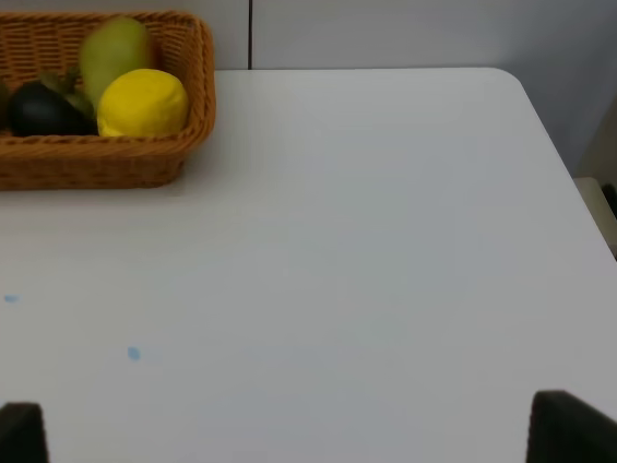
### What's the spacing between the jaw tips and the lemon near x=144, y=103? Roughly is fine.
428mm

